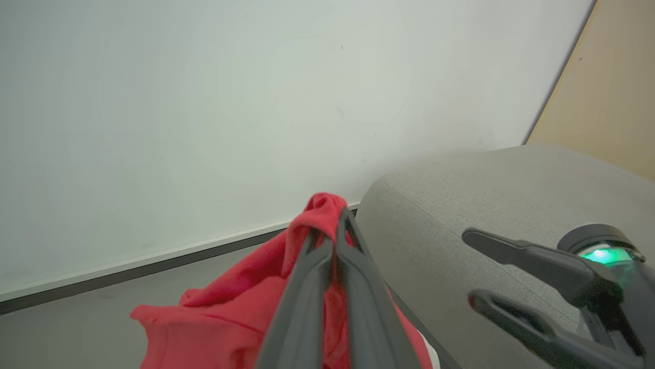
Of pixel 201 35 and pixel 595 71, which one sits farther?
pixel 595 71

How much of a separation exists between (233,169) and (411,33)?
0.651 metres

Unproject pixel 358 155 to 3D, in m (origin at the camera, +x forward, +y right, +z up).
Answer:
(0.876, 0.107, 0.142)

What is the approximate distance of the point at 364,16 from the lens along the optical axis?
63.6 cm

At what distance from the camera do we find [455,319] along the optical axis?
0.481 metres

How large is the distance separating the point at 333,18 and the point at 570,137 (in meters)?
1.347

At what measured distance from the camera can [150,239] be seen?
2.119ft

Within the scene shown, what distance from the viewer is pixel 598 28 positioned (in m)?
1.053

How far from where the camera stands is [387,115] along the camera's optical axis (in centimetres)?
84.9

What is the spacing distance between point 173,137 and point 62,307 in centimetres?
50.9

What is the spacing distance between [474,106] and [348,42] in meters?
0.725

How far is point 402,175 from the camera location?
2.109ft

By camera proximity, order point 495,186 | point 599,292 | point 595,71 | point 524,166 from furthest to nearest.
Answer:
point 595,71
point 524,166
point 495,186
point 599,292

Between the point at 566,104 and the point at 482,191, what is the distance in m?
1.175

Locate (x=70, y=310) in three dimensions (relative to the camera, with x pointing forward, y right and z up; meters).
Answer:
(0.573, -0.629, -0.279)

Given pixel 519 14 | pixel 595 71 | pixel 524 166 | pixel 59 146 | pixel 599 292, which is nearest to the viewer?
pixel 599 292

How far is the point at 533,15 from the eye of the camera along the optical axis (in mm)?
960

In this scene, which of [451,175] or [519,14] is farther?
[519,14]

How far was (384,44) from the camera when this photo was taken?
27.70 inches

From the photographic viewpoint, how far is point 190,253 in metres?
0.719

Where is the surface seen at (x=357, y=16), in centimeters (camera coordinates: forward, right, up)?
(62.7, 7.5, 45.9)

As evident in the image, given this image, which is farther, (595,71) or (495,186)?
(595,71)

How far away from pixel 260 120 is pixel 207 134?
0.431ft
